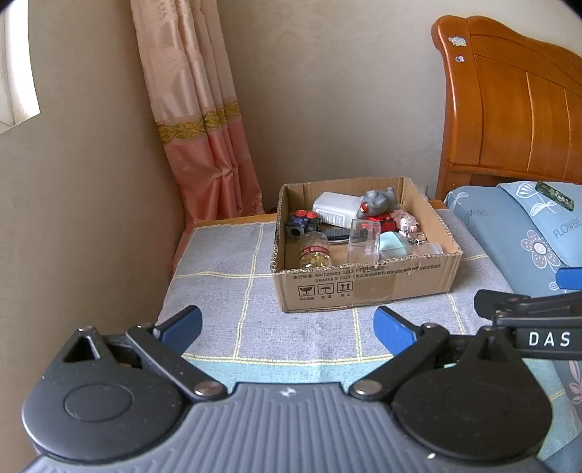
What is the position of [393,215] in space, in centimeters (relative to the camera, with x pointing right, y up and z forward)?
(17.9, 4.7, 43.2)

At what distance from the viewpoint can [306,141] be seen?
94.4 cm

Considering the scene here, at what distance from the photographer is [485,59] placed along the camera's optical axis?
21.59 inches

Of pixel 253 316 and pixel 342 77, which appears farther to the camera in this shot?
pixel 342 77

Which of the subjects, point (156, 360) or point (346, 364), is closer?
point (156, 360)

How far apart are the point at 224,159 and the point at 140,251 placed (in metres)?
0.332

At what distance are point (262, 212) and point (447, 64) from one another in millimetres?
810

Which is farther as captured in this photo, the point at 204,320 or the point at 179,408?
the point at 204,320

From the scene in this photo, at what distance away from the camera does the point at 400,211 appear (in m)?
0.435

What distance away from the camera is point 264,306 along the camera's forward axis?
0.372 meters

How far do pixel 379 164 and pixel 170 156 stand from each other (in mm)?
739

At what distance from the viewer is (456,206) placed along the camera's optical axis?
0.733 meters

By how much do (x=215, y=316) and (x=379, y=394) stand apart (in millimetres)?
337

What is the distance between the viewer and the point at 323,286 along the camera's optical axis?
324mm

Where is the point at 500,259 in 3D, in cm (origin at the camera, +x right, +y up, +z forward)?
(51.2, -3.9, 50.3)

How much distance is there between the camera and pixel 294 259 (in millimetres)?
420

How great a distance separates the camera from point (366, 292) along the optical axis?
13.06 inches

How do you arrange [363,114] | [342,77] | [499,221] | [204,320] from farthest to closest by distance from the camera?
[363,114] > [342,77] > [499,221] > [204,320]

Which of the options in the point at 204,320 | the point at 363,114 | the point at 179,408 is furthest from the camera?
the point at 363,114

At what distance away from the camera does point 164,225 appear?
0.725 meters

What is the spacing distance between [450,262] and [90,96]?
2.345 feet

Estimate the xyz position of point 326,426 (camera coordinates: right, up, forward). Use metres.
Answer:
(0.008, -0.038, 0.047)

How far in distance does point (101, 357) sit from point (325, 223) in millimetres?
450
